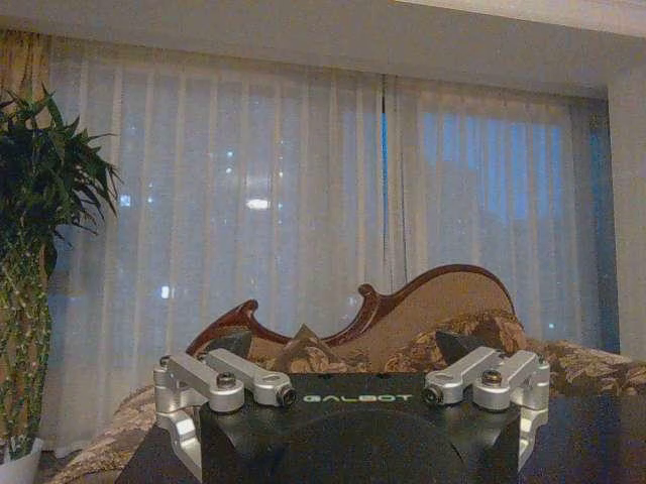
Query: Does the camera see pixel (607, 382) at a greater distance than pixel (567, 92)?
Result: No.
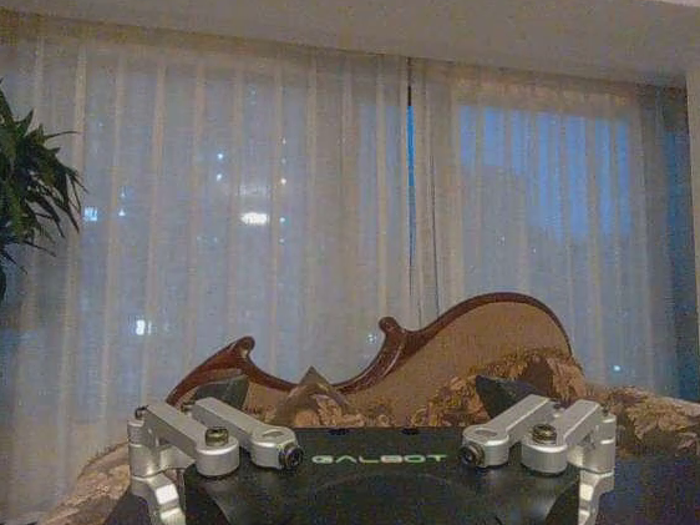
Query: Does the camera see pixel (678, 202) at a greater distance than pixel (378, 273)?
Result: Yes.
